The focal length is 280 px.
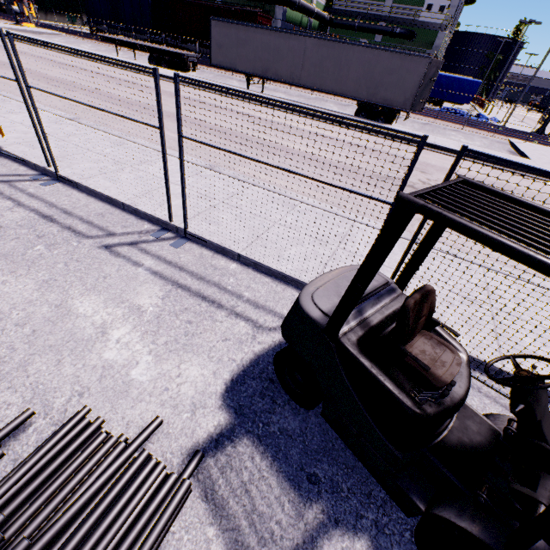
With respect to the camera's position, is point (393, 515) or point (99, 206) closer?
point (393, 515)

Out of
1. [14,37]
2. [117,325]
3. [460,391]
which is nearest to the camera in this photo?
[460,391]

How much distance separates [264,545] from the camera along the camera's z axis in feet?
6.37

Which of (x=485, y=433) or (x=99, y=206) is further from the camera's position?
(x=99, y=206)

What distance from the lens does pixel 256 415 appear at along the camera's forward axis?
261 centimetres

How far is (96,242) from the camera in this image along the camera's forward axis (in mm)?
4219

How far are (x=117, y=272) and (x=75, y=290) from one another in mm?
531

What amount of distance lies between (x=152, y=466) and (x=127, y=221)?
3.97m

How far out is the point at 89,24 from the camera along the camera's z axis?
35.7 meters

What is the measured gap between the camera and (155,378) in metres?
2.74

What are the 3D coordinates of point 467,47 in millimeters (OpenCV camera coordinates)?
(45602, -53727, 65000)

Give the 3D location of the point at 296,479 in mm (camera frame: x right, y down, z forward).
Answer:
(181, 1684, 2270)

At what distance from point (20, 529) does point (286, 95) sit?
27.6 metres

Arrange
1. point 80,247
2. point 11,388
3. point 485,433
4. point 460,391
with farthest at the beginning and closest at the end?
point 80,247, point 11,388, point 485,433, point 460,391

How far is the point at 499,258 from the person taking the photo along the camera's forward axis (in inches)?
239

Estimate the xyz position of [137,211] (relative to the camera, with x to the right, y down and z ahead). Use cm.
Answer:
(-248, -113, 494)

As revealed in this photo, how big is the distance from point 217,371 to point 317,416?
1.10m

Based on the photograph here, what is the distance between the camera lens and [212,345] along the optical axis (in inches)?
123

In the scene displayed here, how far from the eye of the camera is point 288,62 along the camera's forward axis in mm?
18516

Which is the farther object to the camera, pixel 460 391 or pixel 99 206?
pixel 99 206

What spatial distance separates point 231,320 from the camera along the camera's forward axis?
3441 mm

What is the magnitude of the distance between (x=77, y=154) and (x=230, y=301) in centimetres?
567

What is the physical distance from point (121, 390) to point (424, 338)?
2.73 metres
